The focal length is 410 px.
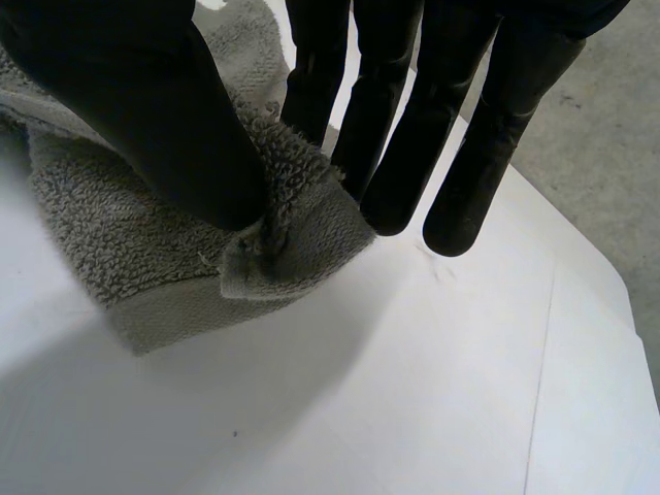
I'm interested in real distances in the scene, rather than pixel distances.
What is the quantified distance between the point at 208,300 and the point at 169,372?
0.097 ft

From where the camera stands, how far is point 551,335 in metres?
0.31

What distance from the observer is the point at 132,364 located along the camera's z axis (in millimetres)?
135

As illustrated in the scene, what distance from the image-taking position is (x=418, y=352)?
21.6cm

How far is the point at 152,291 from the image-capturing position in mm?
145

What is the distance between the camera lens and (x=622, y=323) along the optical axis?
16.87 inches

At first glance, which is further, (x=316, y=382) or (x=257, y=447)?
(x=316, y=382)

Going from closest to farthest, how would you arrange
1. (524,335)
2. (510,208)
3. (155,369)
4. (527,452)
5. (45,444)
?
(45,444), (155,369), (527,452), (524,335), (510,208)

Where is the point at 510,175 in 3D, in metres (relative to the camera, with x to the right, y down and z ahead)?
(0.254, -0.094, 0.558)

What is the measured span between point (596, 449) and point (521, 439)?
0.252 feet

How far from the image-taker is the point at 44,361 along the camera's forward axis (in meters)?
0.12

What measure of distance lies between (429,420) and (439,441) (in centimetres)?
1.0

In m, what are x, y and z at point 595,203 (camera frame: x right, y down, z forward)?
(0.376, -0.057, 0.563)

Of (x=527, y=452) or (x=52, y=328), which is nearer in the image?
(x=52, y=328)

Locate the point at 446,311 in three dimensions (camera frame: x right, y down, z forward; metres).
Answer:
(0.075, 0.042, 0.254)

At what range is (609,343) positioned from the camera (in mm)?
372

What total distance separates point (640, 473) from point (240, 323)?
0.939 ft

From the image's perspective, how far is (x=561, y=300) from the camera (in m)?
0.37

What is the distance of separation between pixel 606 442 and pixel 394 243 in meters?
0.19

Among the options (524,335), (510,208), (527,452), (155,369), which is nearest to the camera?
(155,369)

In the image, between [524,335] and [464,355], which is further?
[524,335]

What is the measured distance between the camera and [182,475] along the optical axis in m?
0.12

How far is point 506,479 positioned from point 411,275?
11.8 cm
